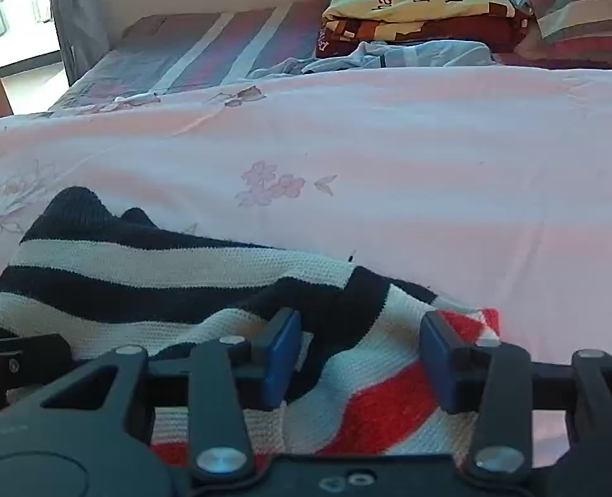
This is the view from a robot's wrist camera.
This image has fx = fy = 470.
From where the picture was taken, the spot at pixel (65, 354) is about 14.8 cm away.
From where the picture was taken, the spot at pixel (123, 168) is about 30.4 cm away.
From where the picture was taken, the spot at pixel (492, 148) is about 25.8 cm away.
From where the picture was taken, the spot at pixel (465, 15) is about 96.5 cm away.
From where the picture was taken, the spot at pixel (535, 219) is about 21.2 cm away.
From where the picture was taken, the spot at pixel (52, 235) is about 20.4 cm away.
